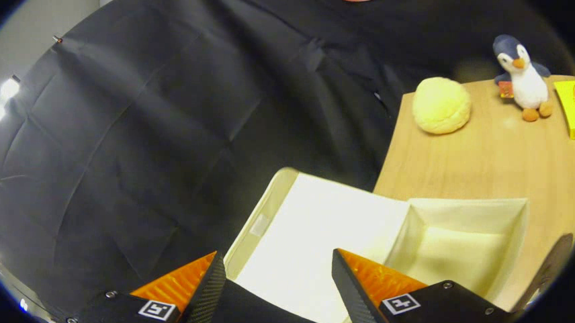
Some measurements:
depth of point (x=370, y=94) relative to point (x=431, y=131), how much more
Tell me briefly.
The extra depth of point (x=370, y=94) over point (x=431, y=131) is 52 centimetres.

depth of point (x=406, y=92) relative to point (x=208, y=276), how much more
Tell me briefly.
The extra depth of point (x=406, y=92) over point (x=208, y=276) is 83 centimetres.

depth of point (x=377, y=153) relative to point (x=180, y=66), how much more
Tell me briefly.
The extra depth of point (x=377, y=153) over point (x=180, y=66) is 45 centimetres.

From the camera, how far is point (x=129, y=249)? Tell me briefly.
Along the camera's viewing axis, point (x=129, y=249) is 54 centimetres out.

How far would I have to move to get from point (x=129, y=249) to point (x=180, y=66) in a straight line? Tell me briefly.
Measured point to point, point (x=129, y=249) and point (x=180, y=66) are 79 centimetres apart.

